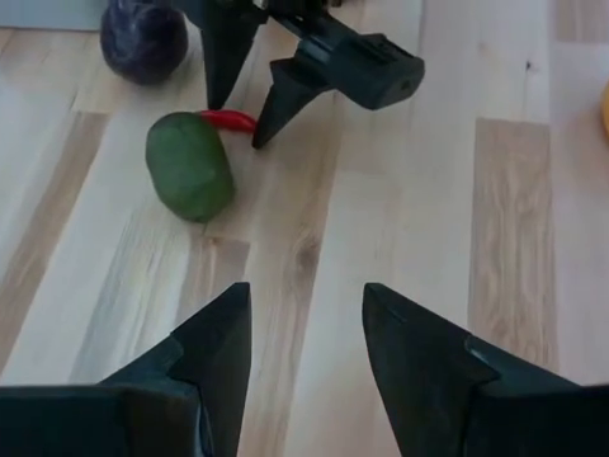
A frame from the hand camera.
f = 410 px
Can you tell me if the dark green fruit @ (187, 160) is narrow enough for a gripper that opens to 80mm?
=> Yes
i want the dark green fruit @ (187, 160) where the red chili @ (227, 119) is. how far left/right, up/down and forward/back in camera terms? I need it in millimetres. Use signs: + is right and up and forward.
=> (+19, +36, +46)
